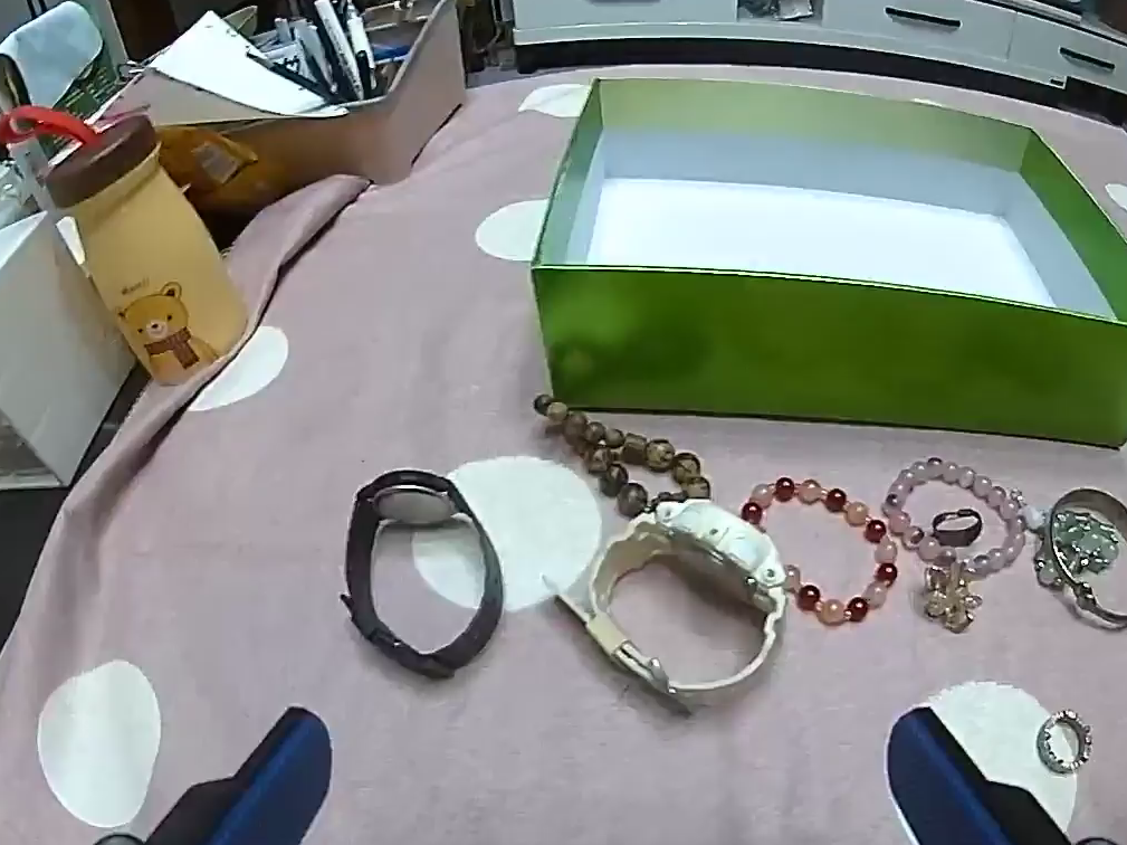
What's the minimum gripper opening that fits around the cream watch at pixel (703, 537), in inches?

2.4

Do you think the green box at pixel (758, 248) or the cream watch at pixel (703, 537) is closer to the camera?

cream watch

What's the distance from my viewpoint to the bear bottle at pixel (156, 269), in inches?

10.7

